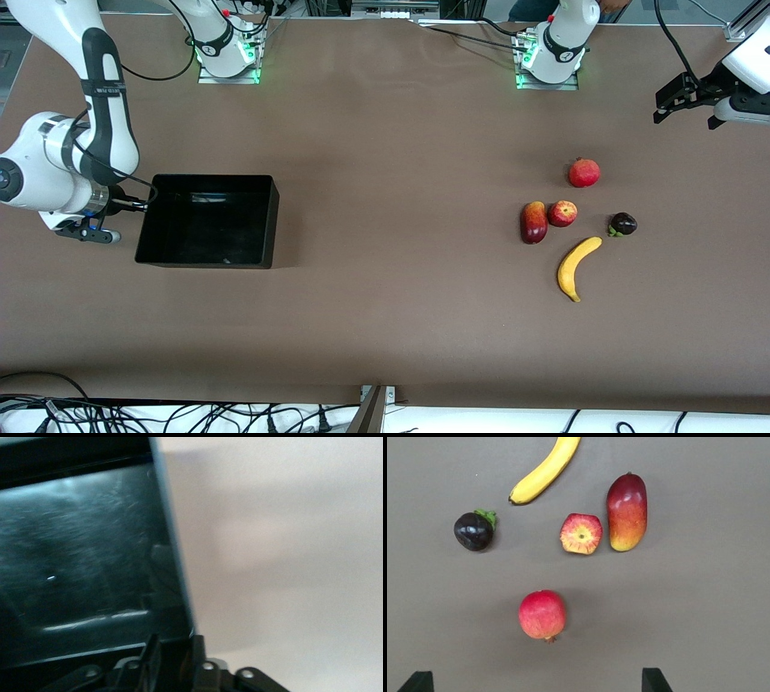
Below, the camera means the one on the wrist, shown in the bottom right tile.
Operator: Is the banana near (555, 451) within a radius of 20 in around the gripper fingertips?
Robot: yes
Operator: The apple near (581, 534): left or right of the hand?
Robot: right
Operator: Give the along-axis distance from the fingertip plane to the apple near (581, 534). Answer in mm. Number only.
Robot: 373
